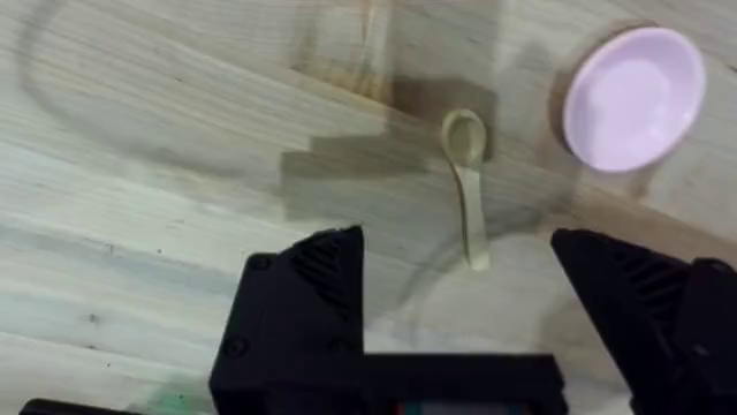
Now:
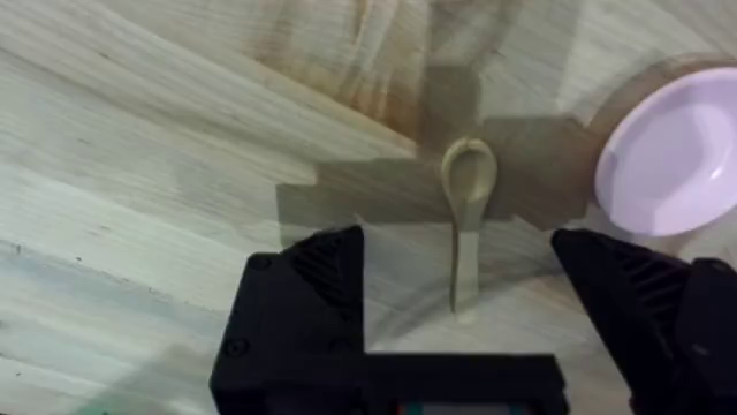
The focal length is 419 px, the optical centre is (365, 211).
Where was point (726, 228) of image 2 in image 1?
[680, 160]
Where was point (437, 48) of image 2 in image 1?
[425, 43]
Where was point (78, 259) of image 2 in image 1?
[159, 252]
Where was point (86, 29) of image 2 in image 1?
[166, 61]
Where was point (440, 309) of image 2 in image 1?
[456, 262]
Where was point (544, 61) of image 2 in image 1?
[507, 42]
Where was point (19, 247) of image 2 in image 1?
[111, 246]
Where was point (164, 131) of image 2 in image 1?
[224, 134]
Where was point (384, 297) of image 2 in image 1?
[409, 256]
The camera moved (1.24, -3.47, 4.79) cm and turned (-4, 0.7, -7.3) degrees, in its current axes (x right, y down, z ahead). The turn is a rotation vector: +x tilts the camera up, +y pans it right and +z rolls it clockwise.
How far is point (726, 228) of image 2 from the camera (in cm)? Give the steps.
Match in image 1: (680, 160)
Lens distortion: small
With the camera's turn undone = (680, 160) rotated by (4, -0.7, 7.3) degrees = (680, 171)
Disparity in y = 171 - 228 = -57 px
Pixels from centre = 171 - 211 = -40 px
Depth = (focal length × move down - pixels from centre × move ahead) / disparity = (419 × (-3.47) - (-40) × 4.79) / (-57) = (-1453.93 - (-191.6)) / (-57) = -1262.33 / (-57) = 22.1 cm
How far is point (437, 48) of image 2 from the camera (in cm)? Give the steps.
Match in image 1: (425, 43)
Lens distortion: small
With the camera's turn undone = (425, 43) rotated by (4, -0.7, 7.3) degrees = (445, 18)
Disparity in y = 18 - 48 = -30 px
Pixels from centre = 18 - 211 = -193 px
Depth = (focal length × move down - pixels from centre × move ahead) / disparity = (419 × (-3.47) - (-193) × 4.79) / (-30) = (-1453.93 - (-924.47)) / (-30) = -529.46 / (-30) = 17.6 cm
